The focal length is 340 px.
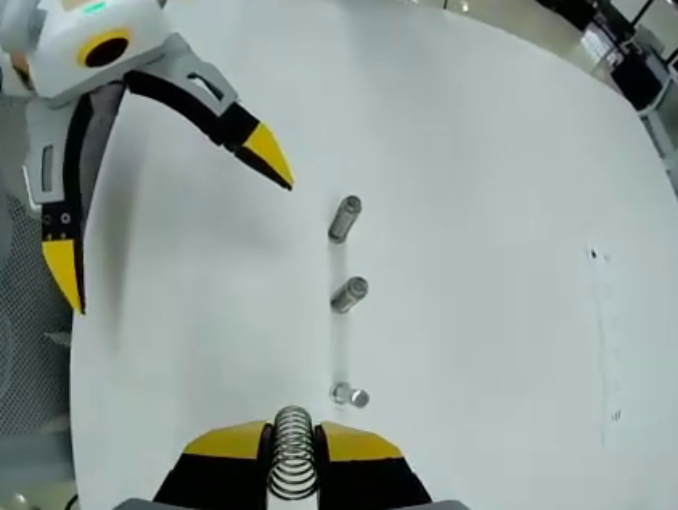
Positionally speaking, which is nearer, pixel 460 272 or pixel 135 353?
pixel 135 353

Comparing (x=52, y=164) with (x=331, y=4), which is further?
(x=331, y=4)

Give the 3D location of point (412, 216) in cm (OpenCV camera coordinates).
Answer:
(6.9, -3.6, 31.4)

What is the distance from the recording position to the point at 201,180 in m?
0.282

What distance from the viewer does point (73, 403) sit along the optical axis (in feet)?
0.634

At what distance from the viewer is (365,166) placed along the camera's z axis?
323 mm

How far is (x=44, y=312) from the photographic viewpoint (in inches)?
8.51

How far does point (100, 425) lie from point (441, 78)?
544 mm

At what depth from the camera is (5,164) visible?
0.625 feet

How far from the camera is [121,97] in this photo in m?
0.306

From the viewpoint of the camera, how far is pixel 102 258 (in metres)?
0.239

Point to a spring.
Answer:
(293,451)

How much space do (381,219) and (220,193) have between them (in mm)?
145

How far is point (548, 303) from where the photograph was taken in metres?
0.321

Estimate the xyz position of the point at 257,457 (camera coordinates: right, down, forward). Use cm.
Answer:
(-2.0, 5.5, 7.9)

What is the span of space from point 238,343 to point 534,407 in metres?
0.293

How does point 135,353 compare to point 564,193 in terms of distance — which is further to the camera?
point 564,193

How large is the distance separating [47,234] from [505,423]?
38.8 cm
